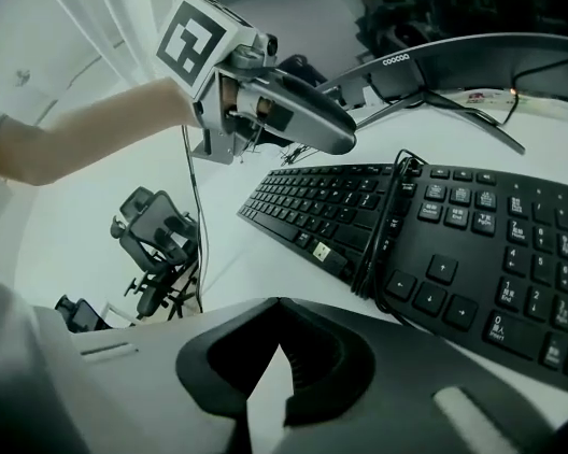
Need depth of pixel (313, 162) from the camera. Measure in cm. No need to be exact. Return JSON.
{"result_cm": 31}

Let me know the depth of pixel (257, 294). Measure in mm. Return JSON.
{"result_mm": 180}

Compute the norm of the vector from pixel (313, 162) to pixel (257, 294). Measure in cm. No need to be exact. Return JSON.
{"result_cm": 26}

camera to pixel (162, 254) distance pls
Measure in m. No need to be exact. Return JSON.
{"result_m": 1.41}

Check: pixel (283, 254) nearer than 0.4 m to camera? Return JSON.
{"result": true}

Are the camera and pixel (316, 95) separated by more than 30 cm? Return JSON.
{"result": false}

